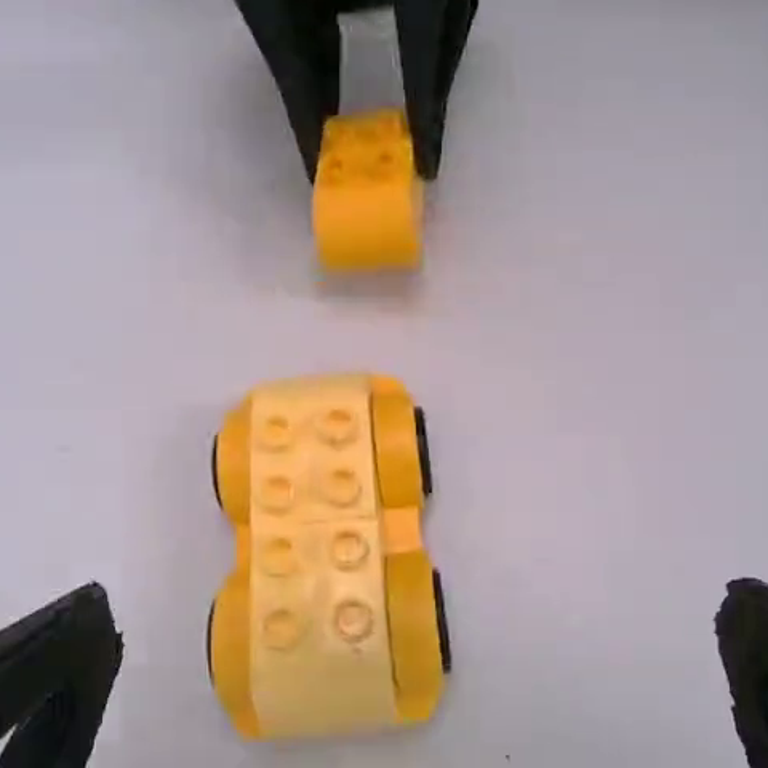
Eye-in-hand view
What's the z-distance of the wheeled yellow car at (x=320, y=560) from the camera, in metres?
around 0.150 metres
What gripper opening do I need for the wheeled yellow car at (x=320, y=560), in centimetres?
around 4.9 centimetres
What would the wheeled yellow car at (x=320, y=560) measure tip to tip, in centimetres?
around 9.0 centimetres
